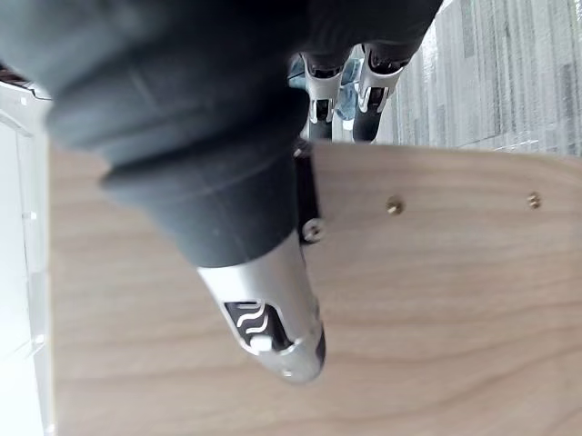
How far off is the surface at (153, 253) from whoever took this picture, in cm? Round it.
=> About 9 centimeters.
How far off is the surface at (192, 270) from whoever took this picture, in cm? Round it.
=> About 9 centimeters.
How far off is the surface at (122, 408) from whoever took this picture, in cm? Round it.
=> About 8 centimeters.
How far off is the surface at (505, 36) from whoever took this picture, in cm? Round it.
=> About 72 centimeters.
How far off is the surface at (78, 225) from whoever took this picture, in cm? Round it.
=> About 8 centimeters.
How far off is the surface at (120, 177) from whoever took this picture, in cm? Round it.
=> About 5 centimeters.
